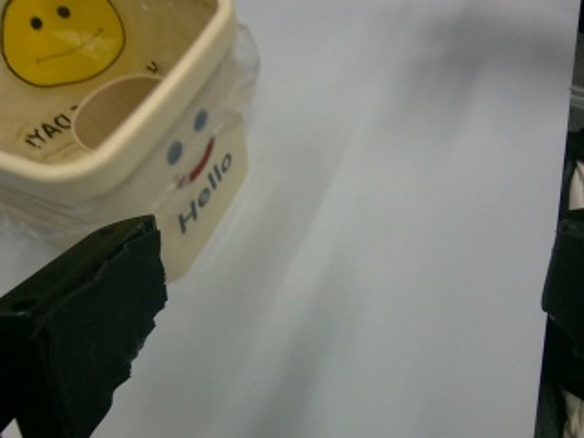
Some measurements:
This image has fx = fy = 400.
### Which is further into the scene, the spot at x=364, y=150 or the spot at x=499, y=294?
The spot at x=364, y=150

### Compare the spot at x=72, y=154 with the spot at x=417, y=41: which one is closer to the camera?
The spot at x=72, y=154

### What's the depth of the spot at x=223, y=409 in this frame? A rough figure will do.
257 millimetres

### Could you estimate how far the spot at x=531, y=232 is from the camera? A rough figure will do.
314 millimetres

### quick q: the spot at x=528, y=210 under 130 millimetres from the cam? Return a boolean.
False

